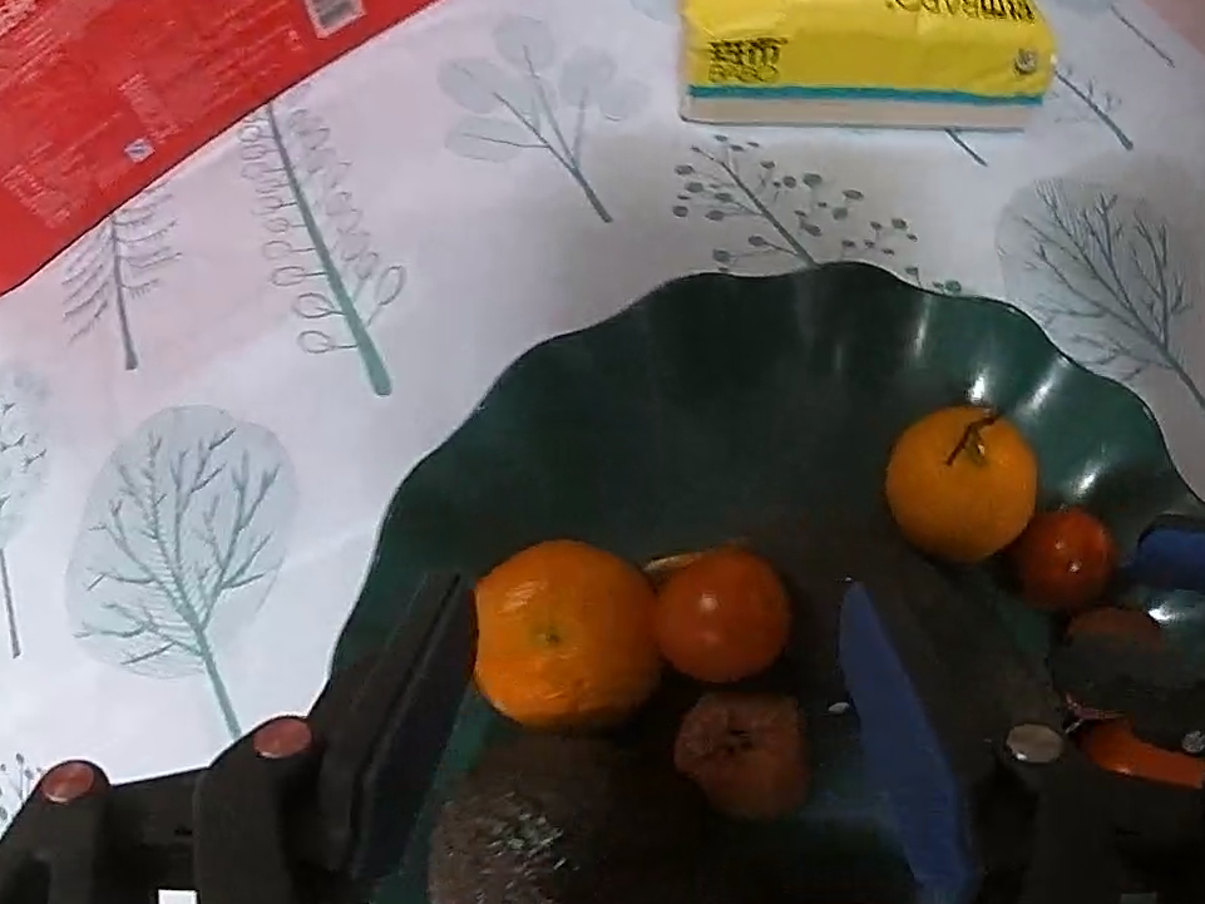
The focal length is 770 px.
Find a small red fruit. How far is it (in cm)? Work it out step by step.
Pixel: (724, 613)
Opposite edges: (655, 633), (789, 599)
Size in the image = √((789 − 655)² + (633 − 599)²) = 138 px
Physical size ≈ 2.9 cm
Depth = focal length × physical size ÷ size in the image = 770 × 2.9 ÷ 138 = 16.2 cm
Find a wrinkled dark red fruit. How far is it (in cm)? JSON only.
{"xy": [742, 757], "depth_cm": 14.9}
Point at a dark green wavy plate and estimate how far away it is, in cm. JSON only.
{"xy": [780, 325], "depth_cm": 20.8}
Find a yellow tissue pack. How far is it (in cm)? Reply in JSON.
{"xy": [855, 24], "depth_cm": 22.4}
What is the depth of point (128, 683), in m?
0.187
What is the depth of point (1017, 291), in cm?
23.4
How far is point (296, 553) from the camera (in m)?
0.205
